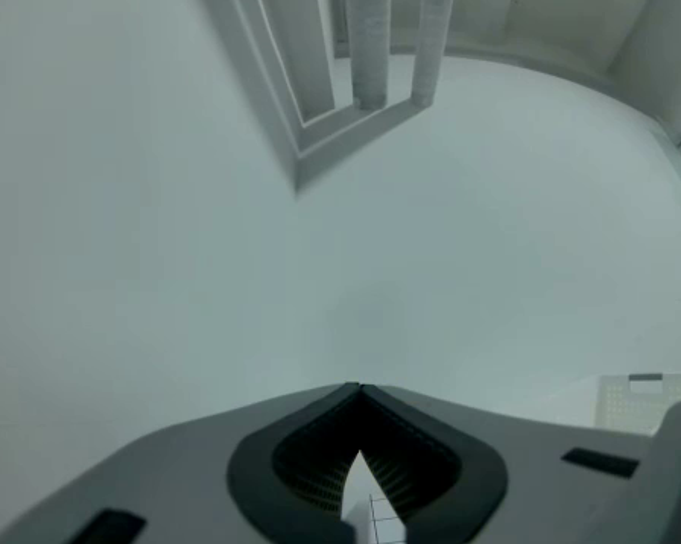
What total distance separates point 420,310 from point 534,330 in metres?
0.34

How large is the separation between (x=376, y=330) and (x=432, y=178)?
1.699ft

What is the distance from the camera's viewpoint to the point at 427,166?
0.70m

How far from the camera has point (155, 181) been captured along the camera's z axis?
0.720 ft

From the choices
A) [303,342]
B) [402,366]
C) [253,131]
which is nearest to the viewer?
[253,131]

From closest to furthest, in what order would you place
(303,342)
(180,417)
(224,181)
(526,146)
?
(180,417) → (224,181) → (303,342) → (526,146)

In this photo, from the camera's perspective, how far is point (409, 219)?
0.65 meters

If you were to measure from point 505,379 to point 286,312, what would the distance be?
60.1 centimetres

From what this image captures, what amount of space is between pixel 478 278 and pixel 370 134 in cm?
64.3

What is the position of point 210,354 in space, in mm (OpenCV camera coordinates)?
(-186, 117, 296)

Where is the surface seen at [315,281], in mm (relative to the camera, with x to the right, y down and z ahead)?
(-70, 27, 634)

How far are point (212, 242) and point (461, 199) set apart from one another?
0.68 m

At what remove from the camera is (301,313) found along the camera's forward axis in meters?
0.61

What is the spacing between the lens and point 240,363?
36.5 cm

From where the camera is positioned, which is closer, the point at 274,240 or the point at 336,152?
the point at 274,240

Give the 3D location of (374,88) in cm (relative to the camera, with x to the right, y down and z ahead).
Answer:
(12.0, -71.3, 74.7)

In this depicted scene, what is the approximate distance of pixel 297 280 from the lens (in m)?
0.64

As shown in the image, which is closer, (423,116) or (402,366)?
(402,366)

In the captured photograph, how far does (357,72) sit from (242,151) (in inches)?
24.59

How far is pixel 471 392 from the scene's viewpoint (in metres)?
0.48

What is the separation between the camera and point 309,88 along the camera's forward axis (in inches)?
30.29

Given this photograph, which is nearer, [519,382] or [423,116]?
[519,382]

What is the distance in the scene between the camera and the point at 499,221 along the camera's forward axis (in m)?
0.61
